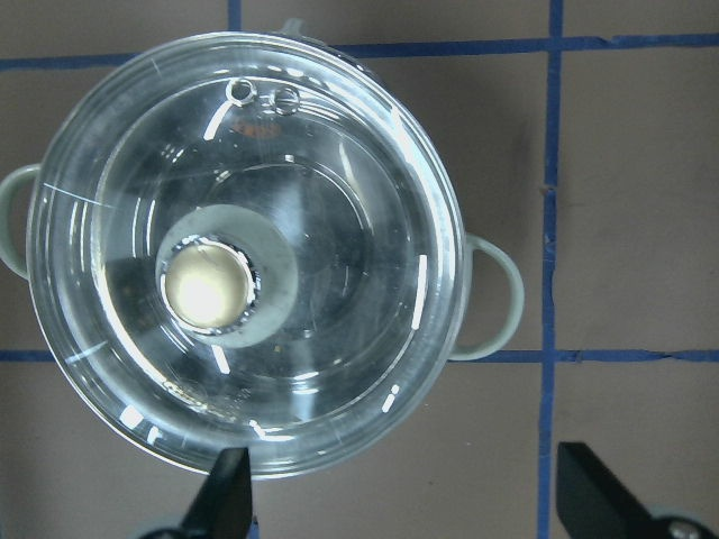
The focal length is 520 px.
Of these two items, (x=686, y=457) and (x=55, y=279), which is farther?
(x=686, y=457)

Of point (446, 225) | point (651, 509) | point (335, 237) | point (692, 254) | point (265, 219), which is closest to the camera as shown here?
point (265, 219)

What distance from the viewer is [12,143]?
422 millimetres

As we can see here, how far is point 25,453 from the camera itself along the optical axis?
17.94 inches

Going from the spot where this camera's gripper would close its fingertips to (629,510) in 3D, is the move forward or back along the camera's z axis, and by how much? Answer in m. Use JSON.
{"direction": "back", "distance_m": 0.049}

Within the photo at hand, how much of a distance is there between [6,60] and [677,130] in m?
0.523

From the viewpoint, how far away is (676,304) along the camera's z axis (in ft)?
1.322

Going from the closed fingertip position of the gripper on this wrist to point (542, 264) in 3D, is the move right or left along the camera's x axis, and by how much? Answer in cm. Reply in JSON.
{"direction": "right", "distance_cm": 12.8}

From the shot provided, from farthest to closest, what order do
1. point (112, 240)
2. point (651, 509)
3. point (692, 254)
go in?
point (651, 509), point (692, 254), point (112, 240)

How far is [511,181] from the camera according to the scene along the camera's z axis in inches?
15.70

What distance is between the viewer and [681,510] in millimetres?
424

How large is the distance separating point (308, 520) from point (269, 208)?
0.278 meters

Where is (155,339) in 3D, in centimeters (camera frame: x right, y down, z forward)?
(-12.9, 4.4, 32.7)

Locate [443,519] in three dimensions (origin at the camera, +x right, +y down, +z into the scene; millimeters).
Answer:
(68, 210, 438)

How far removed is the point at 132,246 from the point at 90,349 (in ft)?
0.216

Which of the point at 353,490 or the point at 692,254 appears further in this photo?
the point at 353,490

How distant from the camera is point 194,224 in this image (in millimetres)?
241

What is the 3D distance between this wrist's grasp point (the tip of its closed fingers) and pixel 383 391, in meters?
0.142

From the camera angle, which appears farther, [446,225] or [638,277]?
[638,277]

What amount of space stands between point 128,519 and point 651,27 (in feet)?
1.903

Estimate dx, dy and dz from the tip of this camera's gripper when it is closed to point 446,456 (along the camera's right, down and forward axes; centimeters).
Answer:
(5.8, 9.7, 27.1)

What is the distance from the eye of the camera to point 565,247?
0.403 m

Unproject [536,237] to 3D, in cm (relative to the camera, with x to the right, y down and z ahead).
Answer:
(13.5, -2.5, 40.3)

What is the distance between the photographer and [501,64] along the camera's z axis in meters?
0.389

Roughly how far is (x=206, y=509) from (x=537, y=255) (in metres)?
0.343

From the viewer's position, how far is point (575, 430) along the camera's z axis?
42.1 centimetres

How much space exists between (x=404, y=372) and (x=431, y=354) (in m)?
0.020
